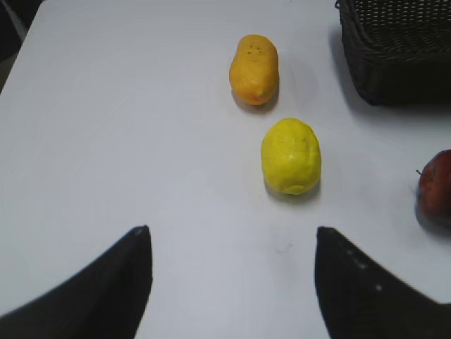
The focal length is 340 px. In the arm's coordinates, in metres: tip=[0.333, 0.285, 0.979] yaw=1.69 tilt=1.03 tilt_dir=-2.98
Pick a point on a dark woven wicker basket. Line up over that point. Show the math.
Dark woven wicker basket: pixel (394, 49)
Going straight down, the gripper lands: below the image
Gap right in the image: about 0.159 m
Gap up in the image: about 0.259 m
Image right, in the arm's axes = (cos(yaw), sin(yaw)) = (cos(1.69), sin(1.69)) = (-0.119, 0.993)
Image up, in the arm's axes = (-sin(yaw), cos(yaw)) = (-0.993, -0.119)
Move = gap right * image right + gap up * image up = 0.159 * (-0.119, 0.993) + 0.259 * (-0.993, -0.119) = (-0.276, 0.127) m
New position = tip + move = (0.333, 0.285) + (-0.276, 0.127) = (0.057, 0.412) m
Length of the move = sqrt((-0.276)^2 + 0.127^2) = 0.304 m
Lined up before the move (within 0.02 m)? 0.304 >= 0.02, so no
